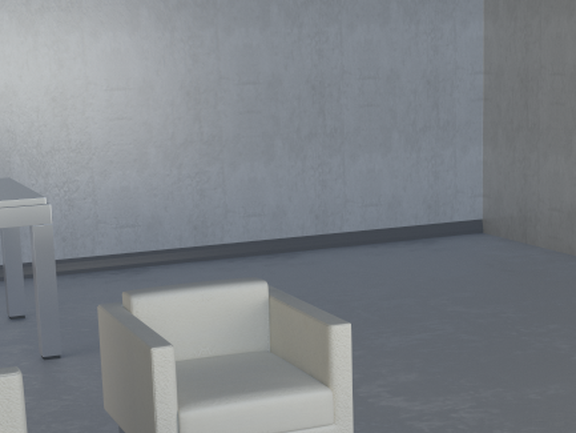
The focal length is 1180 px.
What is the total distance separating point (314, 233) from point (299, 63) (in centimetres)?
132

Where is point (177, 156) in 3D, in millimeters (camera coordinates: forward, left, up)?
(8803, 820, 441)

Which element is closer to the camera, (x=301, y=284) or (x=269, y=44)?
(x=301, y=284)

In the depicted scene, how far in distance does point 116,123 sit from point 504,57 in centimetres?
310

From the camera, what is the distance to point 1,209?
599 cm

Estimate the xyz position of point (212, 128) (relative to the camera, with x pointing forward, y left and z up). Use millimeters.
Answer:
(8880, 567, 652)

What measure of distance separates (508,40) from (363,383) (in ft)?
14.9

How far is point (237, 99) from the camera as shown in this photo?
893 centimetres

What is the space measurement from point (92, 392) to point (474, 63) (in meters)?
5.20

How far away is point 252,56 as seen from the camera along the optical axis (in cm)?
893

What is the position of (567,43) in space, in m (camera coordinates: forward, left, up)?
(8.61, -2.01, 1.24)

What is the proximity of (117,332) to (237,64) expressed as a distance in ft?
15.7

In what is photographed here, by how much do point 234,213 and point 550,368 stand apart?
379 cm

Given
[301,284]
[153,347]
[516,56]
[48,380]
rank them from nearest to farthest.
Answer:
[153,347], [48,380], [301,284], [516,56]

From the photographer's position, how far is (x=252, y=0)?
889 cm

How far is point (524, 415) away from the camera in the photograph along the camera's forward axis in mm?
5013

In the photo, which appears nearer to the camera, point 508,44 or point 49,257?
point 49,257

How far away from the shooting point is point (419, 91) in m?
9.50

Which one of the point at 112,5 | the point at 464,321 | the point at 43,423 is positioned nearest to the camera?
the point at 43,423

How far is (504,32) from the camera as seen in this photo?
9358mm

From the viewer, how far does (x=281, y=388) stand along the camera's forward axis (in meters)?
4.19

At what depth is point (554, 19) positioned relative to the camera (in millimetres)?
8744
